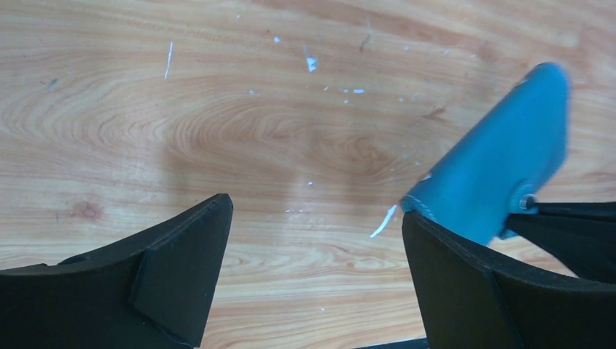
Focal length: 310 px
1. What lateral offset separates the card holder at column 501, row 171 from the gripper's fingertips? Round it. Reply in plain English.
The sideways correction needed to align the end effector with the card holder at column 501, row 171 is 10 cm to the right.
